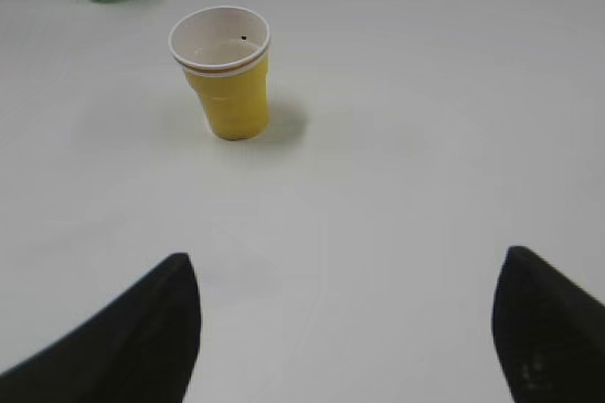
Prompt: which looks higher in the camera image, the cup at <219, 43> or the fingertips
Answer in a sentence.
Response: In the camera image, the cup at <219, 43> appears higher than the fingertips.

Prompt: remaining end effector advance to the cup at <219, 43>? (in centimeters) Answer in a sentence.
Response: The cup at <219, 43> lies ahead of the gripper tips, along the gripper axis, by 32.0 centimeters.

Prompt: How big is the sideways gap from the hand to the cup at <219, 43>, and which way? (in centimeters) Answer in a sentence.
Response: The left-right offset of the cup at <219, 43> with respect to the end effector is 9.3 centimeters to the left.

